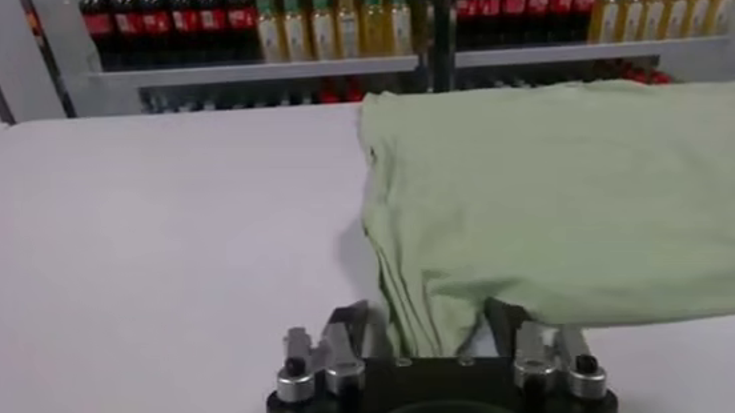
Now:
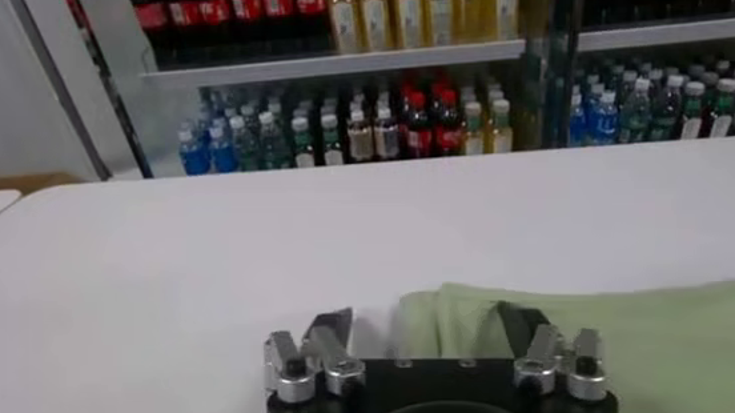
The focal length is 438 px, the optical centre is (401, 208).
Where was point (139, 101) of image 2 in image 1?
[84, 97]
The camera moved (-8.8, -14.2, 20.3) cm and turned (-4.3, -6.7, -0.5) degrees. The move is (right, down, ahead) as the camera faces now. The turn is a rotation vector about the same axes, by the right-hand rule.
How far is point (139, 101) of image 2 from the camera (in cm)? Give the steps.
Same point in image 1: (84, 97)
Lens distortion: small
Corrected for the turn = (84, 97) rotated by (4.3, 6.7, 0.5) degrees = (152, 68)
Parallax in y = 68 − 101 = -33 px
Pixels from centre = 68 − 208 = -140 px
Depth = (focal length × move down − pixels from centre × move ahead) ÷ parallax = (438 × (-14.2) − (-140) × 20.3) ÷ (-33) = (-6219.6 − (-2842)) ÷ (-33) = -3377.6 ÷ (-33) = 102.4 cm
